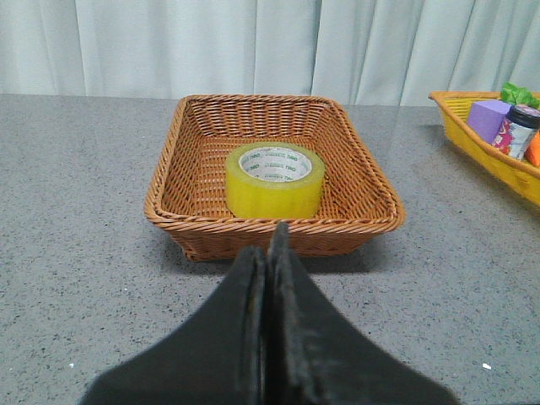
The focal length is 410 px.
Checking: how far is the spot at pixel (101, 48) from my camera right now (inches)? Number only.
=> 30.3
Any idea how far the spot at pixel (333, 331) is from the spot at pixel (175, 165) (inches)? Number only.
=> 16.7
Range to the spot at pixel (175, 165) (inches)? Number only.
=> 18.8
